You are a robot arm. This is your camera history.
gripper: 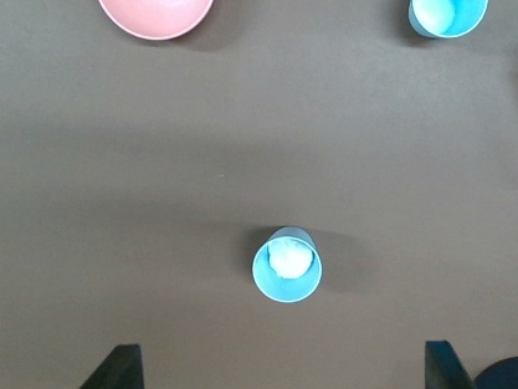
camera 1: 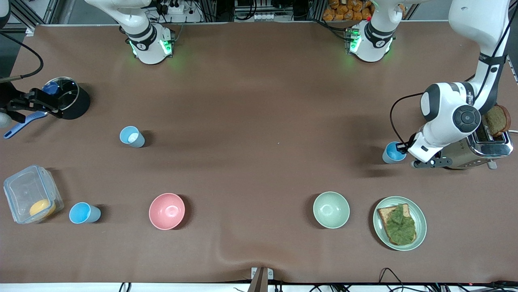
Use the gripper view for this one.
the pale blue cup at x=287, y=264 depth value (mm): 587
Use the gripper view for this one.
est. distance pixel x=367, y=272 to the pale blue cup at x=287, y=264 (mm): 105
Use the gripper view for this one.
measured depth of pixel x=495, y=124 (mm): 545
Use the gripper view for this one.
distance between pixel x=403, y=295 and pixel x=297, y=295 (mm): 151
